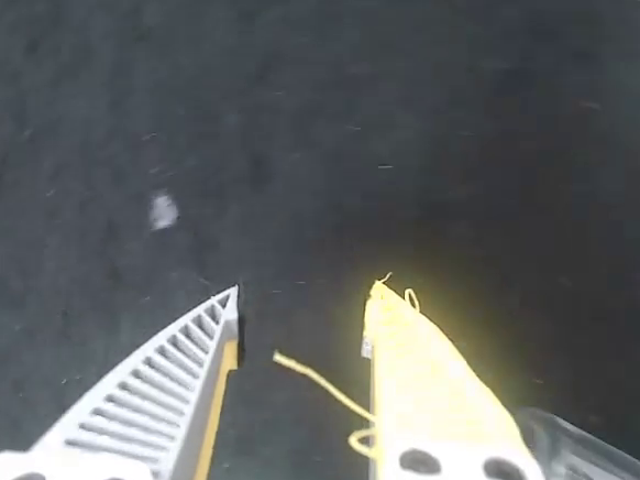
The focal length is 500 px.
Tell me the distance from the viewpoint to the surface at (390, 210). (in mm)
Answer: 185
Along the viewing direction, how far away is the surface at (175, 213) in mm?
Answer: 179
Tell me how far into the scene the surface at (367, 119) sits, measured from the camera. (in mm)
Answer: 184
